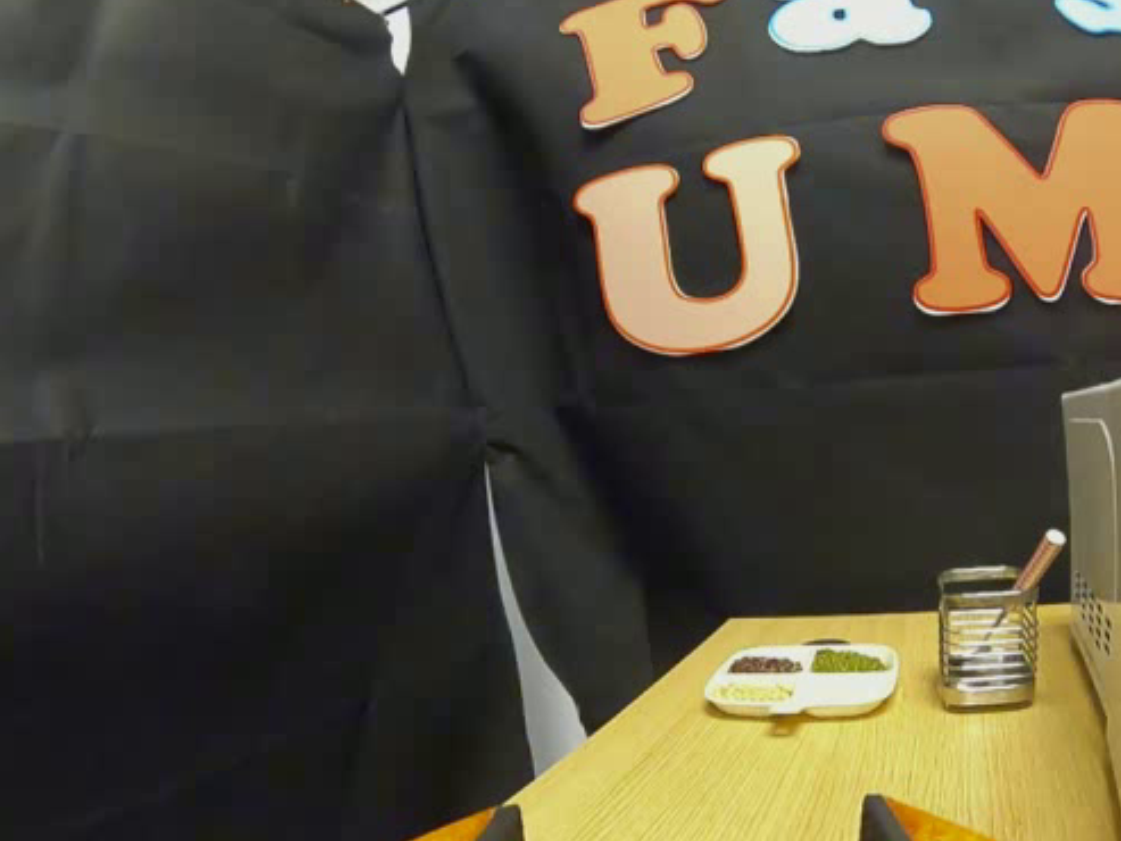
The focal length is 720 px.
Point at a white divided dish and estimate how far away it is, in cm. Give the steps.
Location: (801, 673)
Edge pixels: (708, 680), (897, 680)
Size in pixels = 897 - 708 = 189 px
Actual size: about 17.0 cm
Distance from the camera = focal length * actual size / size in pixels = 720 * 17.0 / 189 = 64.8 cm
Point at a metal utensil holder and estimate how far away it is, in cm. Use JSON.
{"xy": [987, 633], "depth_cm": 54.2}
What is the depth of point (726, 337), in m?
0.884
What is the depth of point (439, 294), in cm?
103.6
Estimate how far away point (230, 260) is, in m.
0.680
